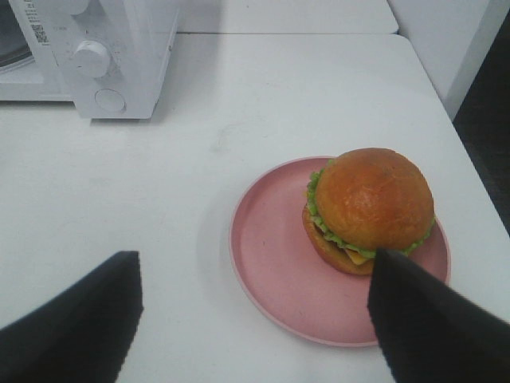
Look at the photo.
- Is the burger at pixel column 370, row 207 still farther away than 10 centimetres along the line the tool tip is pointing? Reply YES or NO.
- YES
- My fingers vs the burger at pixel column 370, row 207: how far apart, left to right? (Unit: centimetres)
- Right by 10.0 centimetres
